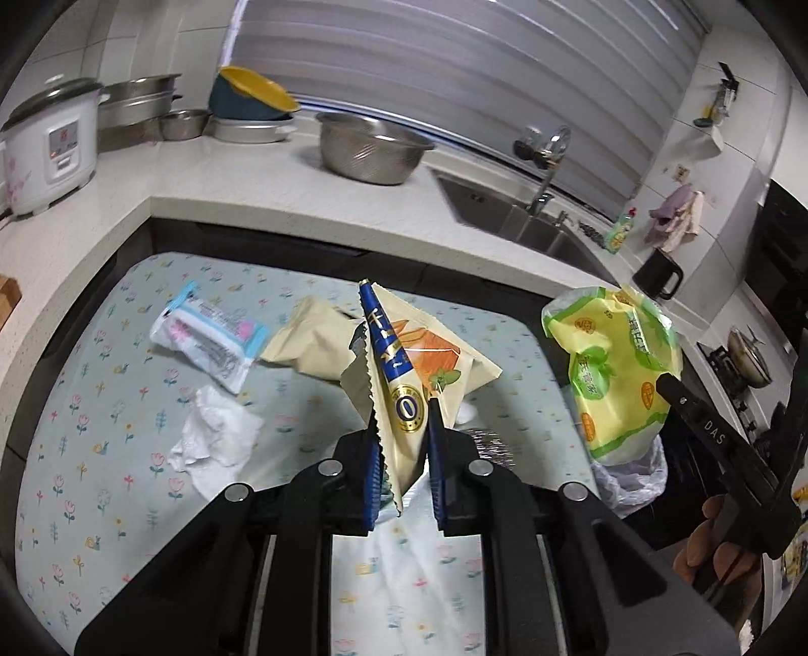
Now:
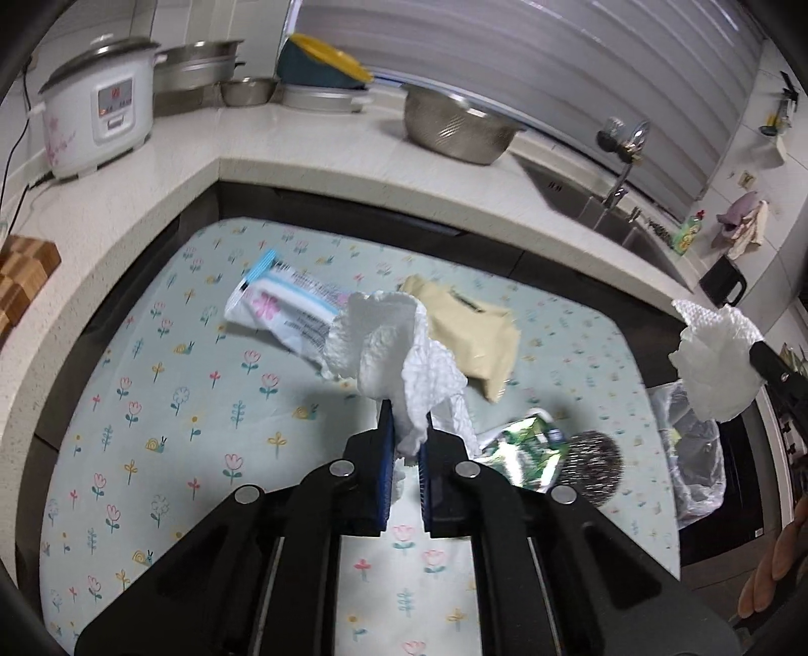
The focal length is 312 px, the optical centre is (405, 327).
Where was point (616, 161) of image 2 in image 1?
[536, 168]
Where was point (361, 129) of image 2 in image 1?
[283, 158]
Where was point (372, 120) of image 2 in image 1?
[294, 148]
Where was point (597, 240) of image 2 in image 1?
[506, 247]
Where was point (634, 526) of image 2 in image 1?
hidden
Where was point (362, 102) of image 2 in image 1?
[286, 131]
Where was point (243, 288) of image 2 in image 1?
[165, 315]
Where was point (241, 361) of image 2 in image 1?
[164, 377]
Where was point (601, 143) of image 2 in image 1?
[518, 152]
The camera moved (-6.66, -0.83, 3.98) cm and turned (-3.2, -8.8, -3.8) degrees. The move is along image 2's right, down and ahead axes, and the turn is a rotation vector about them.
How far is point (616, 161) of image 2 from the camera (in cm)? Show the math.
In image 1: (536, 168)
Lens distortion: too large to triangulate
Depth ≈ 81.2 cm
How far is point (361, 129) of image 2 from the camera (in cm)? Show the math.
In image 1: (283, 158)
Lens distortion: too large to triangulate
Depth ≈ 54.0 cm
